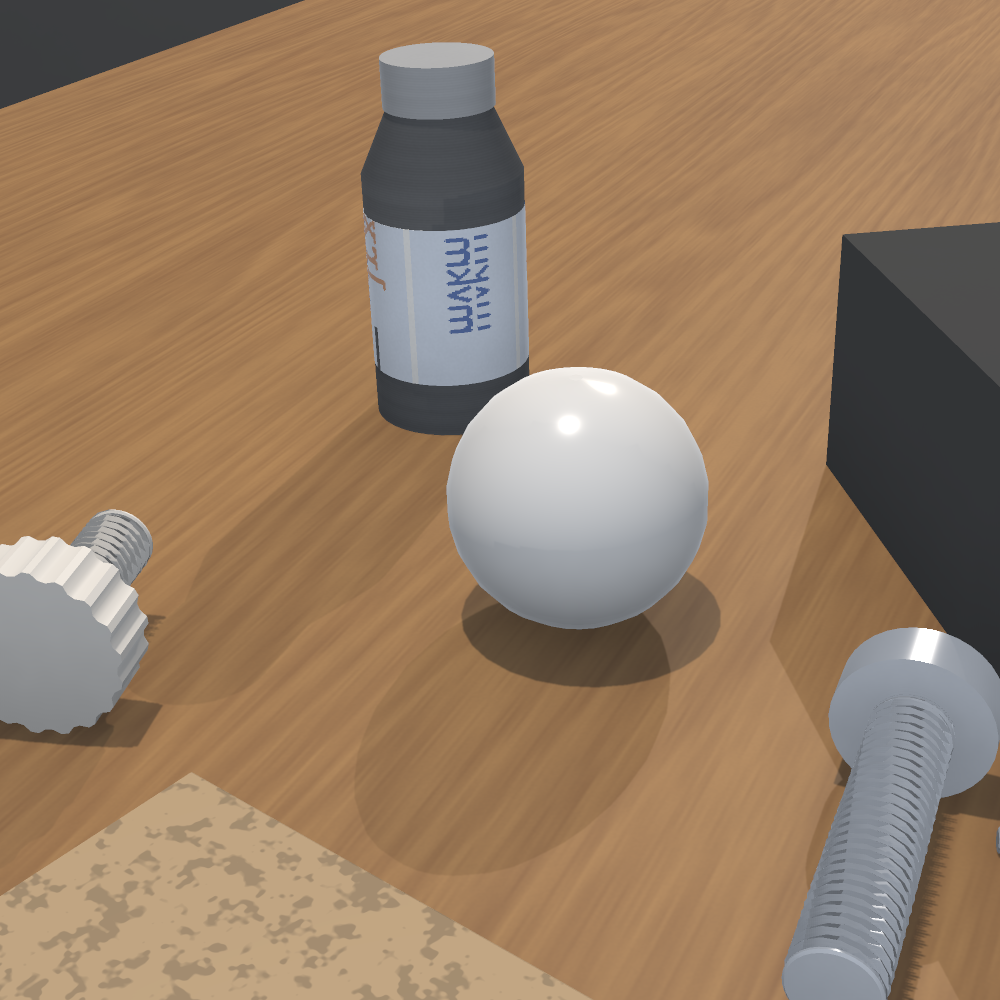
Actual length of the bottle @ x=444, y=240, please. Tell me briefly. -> It's 10.5 cm long.
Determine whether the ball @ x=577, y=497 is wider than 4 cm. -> Yes.
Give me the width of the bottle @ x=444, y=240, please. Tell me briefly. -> About 4.3 cm across.
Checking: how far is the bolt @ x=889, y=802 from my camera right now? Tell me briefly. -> Roughly 26.2 cm from the viewpoint.
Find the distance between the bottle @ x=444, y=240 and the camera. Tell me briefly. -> Roughly 41.4 cm.
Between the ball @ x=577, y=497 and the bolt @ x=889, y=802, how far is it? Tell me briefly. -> It's about 8.9 cm.
